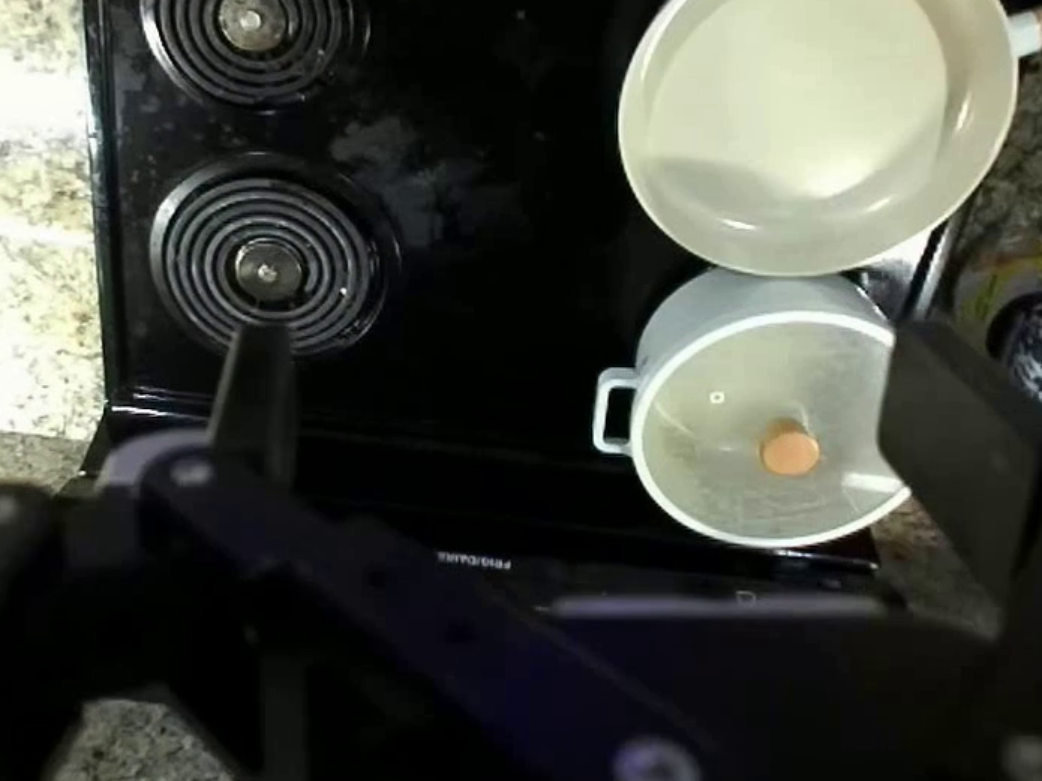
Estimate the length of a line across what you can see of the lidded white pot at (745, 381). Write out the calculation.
Real span ≈ 23.9 cm
Edges: (752, 276), (752, 547)
Apparent span = 547 - 276 = 271 px
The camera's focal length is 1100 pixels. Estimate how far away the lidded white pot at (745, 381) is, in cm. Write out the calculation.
Depth = focal length * real span / apparent span = 1100 * 23.9 / 271 = 97.0 cm
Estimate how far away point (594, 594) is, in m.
0.938
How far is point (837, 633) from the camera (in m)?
0.094
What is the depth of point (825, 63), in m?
0.845
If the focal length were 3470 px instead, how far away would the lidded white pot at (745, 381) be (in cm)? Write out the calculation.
Depth = focal length * real span / apparent span = 3470 * 23.9 / 271 = 306.0 cm
